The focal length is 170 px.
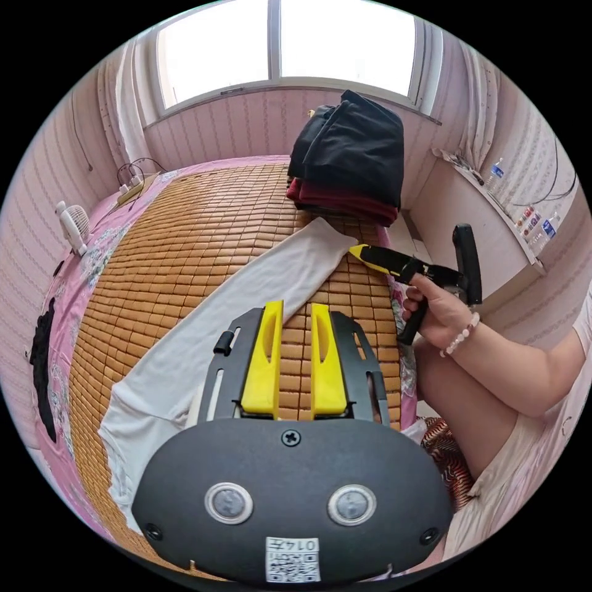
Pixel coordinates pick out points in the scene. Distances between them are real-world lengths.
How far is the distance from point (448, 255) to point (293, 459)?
1578 millimetres

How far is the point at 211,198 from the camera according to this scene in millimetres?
521

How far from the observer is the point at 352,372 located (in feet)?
0.242

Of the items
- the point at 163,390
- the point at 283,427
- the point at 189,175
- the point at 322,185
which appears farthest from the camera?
the point at 189,175

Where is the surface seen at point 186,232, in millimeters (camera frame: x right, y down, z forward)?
(-339, -213, 441)

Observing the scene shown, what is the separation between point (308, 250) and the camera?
386 mm

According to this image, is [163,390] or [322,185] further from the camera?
[322,185]

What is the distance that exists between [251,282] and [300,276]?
0.102m

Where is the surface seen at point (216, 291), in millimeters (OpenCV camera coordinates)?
(-172, -22, 343)

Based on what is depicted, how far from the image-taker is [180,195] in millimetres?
562

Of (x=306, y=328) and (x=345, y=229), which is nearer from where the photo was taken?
(x=306, y=328)

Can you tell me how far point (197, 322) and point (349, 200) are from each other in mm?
431

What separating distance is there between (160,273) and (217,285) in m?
0.197

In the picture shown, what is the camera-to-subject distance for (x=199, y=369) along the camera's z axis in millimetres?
268

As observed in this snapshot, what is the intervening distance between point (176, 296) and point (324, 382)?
398 millimetres

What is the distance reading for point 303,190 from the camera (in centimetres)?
36.8

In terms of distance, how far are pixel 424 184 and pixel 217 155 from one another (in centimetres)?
188.8

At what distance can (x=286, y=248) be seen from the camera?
0.392 metres

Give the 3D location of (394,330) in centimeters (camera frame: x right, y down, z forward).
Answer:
(19.2, 5.7, 31.4)

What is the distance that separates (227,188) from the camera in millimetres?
550

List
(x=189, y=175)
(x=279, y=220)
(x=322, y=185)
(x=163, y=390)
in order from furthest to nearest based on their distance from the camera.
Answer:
(x=189, y=175) > (x=279, y=220) > (x=322, y=185) > (x=163, y=390)

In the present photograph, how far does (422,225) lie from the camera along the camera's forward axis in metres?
1.318

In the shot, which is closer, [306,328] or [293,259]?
[306,328]
